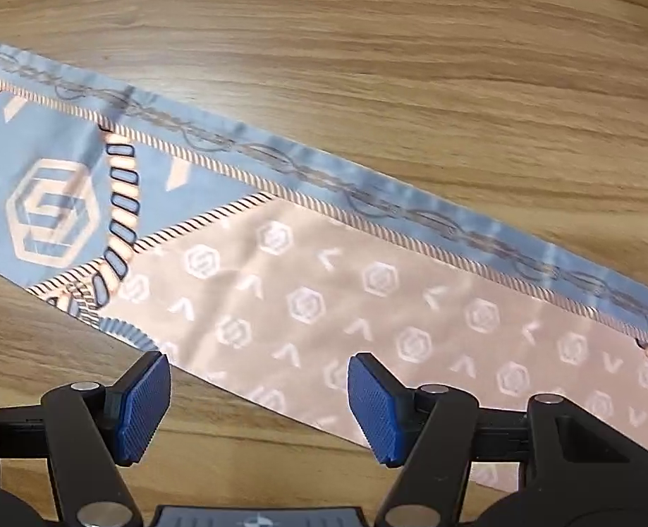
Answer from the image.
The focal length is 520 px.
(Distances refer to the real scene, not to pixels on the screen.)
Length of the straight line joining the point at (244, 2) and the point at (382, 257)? 177 millimeters.
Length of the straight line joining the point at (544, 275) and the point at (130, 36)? 274 millimeters.
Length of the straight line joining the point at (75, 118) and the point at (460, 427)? 269 millimeters.
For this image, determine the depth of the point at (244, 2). 292 millimeters.
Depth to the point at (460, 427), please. 85 millimeters.
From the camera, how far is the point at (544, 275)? 260 millimeters.
